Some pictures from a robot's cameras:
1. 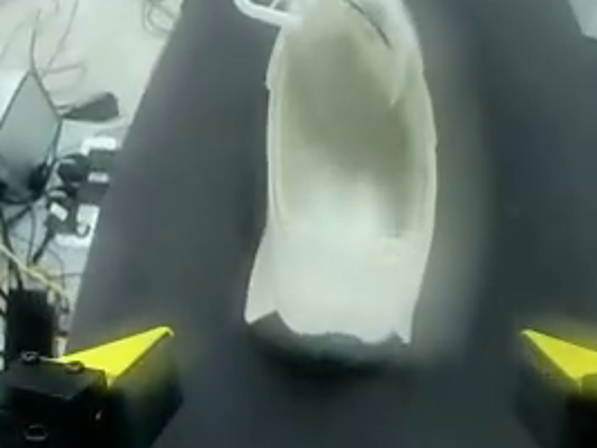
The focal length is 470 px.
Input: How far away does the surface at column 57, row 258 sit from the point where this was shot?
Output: About 36.6 inches
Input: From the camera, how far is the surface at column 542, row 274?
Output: About 10.8 inches
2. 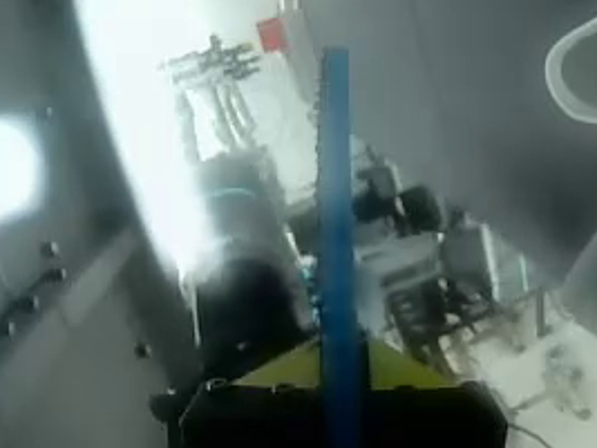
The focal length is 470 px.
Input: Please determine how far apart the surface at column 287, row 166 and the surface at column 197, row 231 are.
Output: About 155.7 inches
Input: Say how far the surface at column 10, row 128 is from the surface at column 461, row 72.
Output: About 154.7 inches
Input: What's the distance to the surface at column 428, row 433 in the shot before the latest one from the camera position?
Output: About 9.3 inches
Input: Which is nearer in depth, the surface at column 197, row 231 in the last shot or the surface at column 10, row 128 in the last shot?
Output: The surface at column 197, row 231 in the last shot
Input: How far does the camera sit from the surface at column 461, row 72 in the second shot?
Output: About 18.0 inches
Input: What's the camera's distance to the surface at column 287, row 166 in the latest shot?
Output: About 169.4 inches
